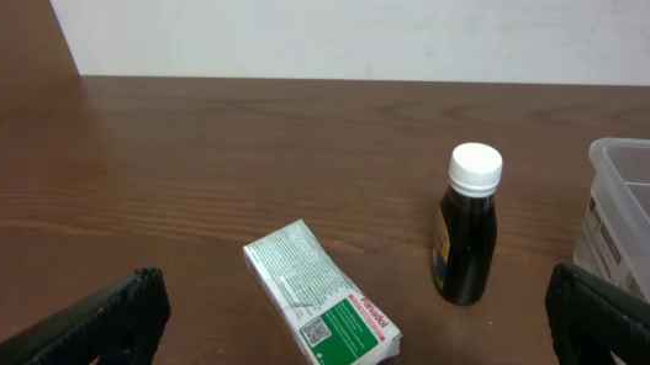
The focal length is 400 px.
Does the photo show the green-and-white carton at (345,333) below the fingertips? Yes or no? Yes
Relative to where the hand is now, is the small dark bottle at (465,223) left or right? Right
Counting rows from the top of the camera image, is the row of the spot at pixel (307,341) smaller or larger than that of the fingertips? Larger
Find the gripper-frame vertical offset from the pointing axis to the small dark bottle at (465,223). Down 78 millimetres
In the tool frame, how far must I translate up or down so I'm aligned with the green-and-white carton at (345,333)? Down 126 millimetres
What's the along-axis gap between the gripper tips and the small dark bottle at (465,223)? 126 millimetres
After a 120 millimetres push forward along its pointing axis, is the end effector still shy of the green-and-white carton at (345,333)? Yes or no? No
